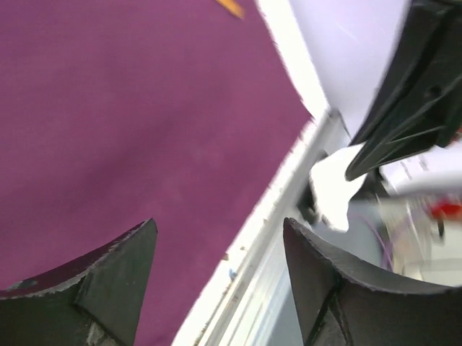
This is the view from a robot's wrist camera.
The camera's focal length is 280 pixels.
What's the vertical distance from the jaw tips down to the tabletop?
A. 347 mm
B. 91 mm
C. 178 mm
C
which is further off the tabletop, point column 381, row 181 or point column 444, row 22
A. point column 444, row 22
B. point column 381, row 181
A
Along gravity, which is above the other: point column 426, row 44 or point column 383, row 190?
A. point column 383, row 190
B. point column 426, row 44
B
